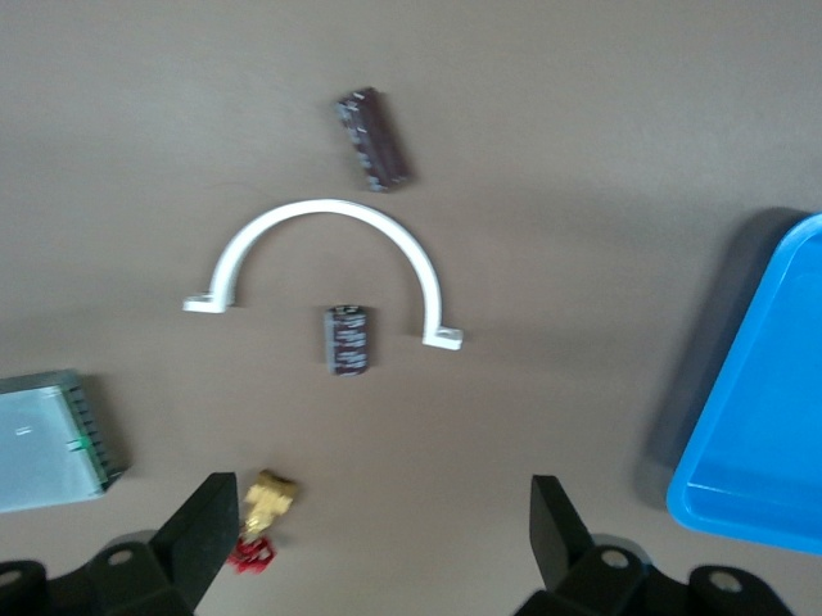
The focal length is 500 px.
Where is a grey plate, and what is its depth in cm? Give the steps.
Location: (46, 439)
Edge pixels: (44, 372), (65, 504)
Size in the image = √((65 − 44)² + (504 − 372)²) = 134 px
True size ≈ 10.4 cm
Depth = focal length × true size ÷ size in the image = 500 × 10.4 ÷ 134 = 38.8 cm
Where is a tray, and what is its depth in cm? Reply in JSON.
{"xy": [769, 424], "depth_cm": 40.4}
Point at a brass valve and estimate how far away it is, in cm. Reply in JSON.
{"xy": [265, 513], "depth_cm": 40.5}
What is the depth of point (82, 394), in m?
0.390
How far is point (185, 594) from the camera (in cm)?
12.2
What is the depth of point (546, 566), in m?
0.132
